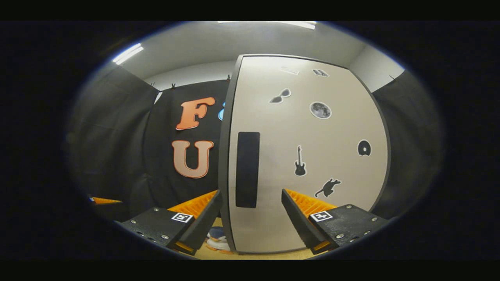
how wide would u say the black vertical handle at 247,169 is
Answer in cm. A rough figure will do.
4
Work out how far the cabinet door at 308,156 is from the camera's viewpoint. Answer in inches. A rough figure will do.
8
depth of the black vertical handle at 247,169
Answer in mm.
205
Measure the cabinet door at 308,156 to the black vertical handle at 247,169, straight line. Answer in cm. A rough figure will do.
11
